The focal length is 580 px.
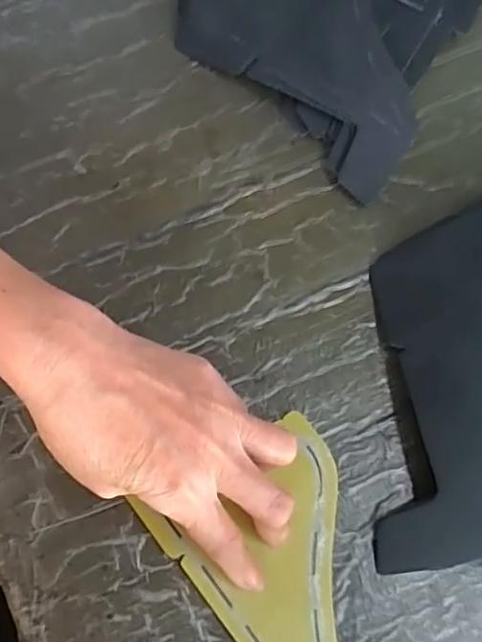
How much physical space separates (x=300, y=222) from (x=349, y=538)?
0.603 ft

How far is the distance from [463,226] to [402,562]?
183 millimetres

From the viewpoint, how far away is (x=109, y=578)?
0.926ft

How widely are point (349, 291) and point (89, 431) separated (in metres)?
0.187

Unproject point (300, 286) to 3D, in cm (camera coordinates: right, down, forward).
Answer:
(3.3, -2.0, 35.3)

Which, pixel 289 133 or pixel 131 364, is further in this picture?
pixel 289 133

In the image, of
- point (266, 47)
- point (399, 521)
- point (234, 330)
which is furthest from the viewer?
point (266, 47)

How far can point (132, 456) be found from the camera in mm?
235

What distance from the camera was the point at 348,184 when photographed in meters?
0.373

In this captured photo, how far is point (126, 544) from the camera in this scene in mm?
290

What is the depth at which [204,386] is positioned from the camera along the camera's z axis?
0.256 meters

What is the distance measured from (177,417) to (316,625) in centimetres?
13.5

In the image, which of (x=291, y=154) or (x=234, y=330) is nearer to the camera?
(x=234, y=330)

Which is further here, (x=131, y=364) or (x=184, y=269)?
(x=184, y=269)

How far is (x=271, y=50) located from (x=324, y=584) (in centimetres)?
31.6

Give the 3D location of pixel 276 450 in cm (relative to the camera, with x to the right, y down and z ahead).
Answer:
(1.5, 5.9, 26.5)

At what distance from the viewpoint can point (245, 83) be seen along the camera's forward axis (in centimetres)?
38.8

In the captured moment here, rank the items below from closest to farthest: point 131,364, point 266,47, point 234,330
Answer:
point 131,364, point 234,330, point 266,47

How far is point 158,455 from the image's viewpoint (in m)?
0.236

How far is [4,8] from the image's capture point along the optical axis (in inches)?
15.26

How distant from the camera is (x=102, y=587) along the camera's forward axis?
27.9 centimetres

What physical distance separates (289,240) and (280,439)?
14.0 cm

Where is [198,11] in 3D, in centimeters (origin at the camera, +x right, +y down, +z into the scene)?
(-3.0, -20.2, 38.5)
